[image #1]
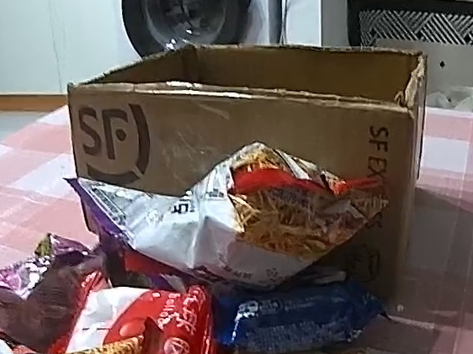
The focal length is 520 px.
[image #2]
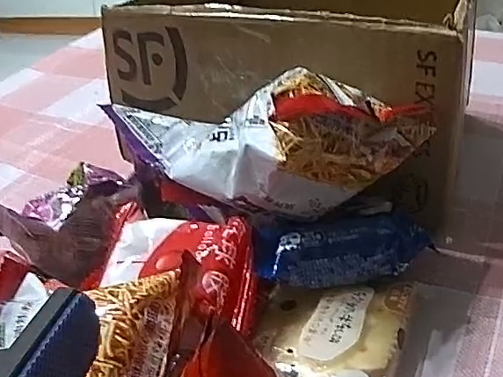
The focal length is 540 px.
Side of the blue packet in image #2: right.
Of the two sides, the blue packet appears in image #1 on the right.
